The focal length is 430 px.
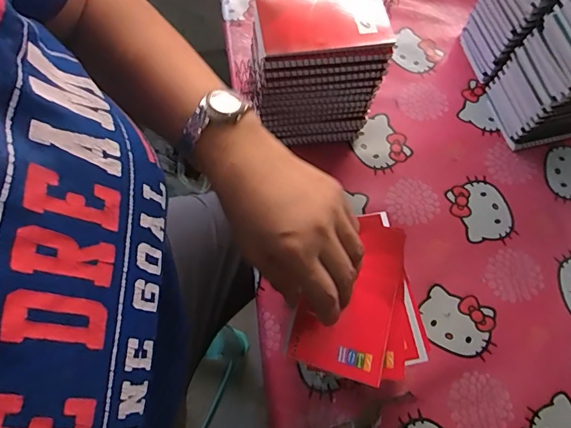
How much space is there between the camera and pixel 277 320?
0.47m

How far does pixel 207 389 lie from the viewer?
3.534 ft

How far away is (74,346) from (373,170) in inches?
16.60

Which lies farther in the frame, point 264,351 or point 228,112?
point 264,351

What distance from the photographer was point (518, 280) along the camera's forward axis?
50.4 cm

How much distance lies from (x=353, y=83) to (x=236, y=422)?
2.889 ft

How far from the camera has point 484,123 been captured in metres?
0.59

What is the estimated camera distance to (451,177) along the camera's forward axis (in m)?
0.55

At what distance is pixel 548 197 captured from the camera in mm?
548

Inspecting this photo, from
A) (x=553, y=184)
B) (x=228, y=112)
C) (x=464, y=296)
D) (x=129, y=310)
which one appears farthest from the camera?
(x=553, y=184)

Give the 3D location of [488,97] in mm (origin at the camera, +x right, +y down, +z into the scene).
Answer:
(278, -160, 594)

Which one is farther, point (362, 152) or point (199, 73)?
point (362, 152)

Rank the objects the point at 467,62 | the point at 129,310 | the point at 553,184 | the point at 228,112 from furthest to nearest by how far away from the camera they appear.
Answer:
1. the point at 467,62
2. the point at 553,184
3. the point at 228,112
4. the point at 129,310

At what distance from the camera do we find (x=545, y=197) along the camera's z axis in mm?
547

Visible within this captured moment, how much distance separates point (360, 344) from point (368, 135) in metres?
0.31

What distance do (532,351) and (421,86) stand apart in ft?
1.19

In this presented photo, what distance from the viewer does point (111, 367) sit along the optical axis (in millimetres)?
219

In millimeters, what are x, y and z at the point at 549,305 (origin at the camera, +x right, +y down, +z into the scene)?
(300, 104, 494)

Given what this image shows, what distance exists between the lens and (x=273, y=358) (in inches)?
18.29

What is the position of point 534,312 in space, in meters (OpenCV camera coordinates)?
(0.281, 0.111, 0.490)

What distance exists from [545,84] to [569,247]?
0.19 meters

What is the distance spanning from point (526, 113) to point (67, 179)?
1.725 feet

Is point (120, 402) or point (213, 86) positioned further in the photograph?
point (213, 86)
